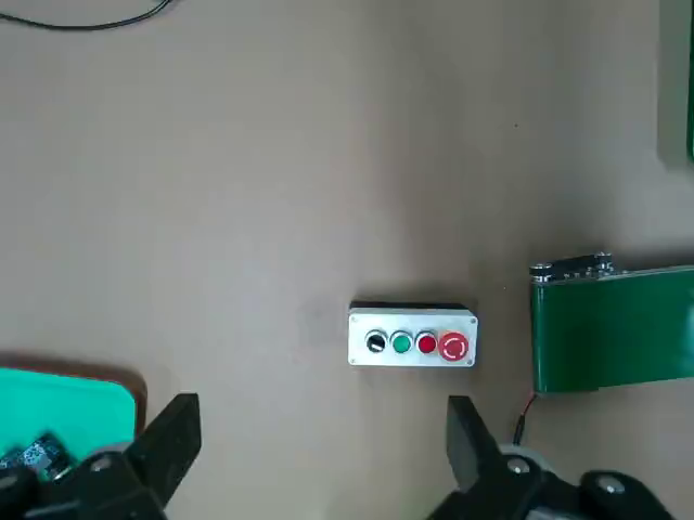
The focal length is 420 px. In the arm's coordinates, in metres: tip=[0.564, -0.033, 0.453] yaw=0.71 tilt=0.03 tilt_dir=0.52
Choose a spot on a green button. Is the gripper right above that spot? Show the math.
Green button: at (401, 343)
Spot straight below the gripper: (339, 259)
Offset right in the image: about 0.081 m
Offset up in the image: about -0.102 m
Image right, in the arm's axes = (cos(yaw), sin(yaw)) = (cos(0.71), sin(0.71)) = (0.758, 0.652)
Image up, in the arm's axes = (-sin(yaw), cos(yaw)) = (-0.652, 0.758)
Move = offset right * image right + offset up * image up = 0.081 * (0.758, 0.652) + (-0.102) * (-0.652, 0.758) = (0.128, -0.025) m
New position = tip + move = (0.564, -0.033) + (0.128, -0.025) = (0.692, -0.058) m
Length of the move = sqrt(0.128^2 + (-0.025)^2) = 0.130 m
Lined up (within 0.02 m)? 0.130 >= 0.02, so no
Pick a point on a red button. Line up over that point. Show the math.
Red button: at (453, 343)
Spot straight below the gripper: (339, 259)
Offset right in the image: about 0.147 m
Offset up in the image: about -0.101 m
Image right, in the arm's axes = (cos(yaw), sin(yaw)) = (cos(0.71), sin(0.71)) = (0.758, 0.652)
Image up, in the arm's axes = (-sin(yaw), cos(yaw)) = (-0.652, 0.758)
Move = offset right * image right + offset up * image up = 0.147 * (0.758, 0.652) + (-0.101) * (-0.652, 0.758) = (0.177, 0.019) m
New position = tip + move = (0.564, -0.033) + (0.177, 0.019) = (0.741, -0.014) m
Length of the move = sqrt(0.177^2 + 0.019^2) = 0.178 m
Lined up before moving (within 0.02 m)? 0.178 >= 0.02, so no
